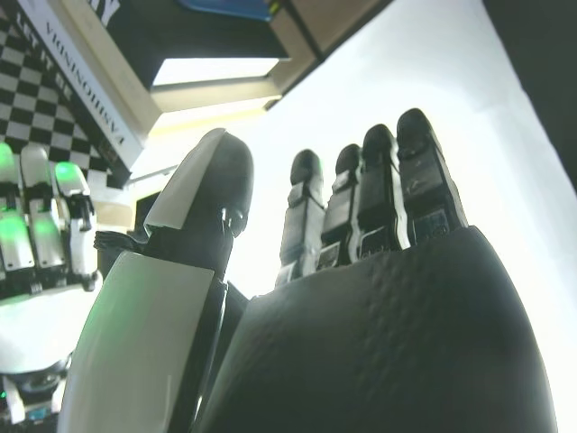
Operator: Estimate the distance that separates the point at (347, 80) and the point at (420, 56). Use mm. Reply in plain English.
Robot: Straight-line distance, the point at (347, 80) to the point at (420, 56): 110 millimeters.
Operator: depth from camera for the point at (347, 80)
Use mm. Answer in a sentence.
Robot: The camera sees the point at (347, 80) at a depth of 465 millimeters.
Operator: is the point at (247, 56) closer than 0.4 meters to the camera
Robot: Yes
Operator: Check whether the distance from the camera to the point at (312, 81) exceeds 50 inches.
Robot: No
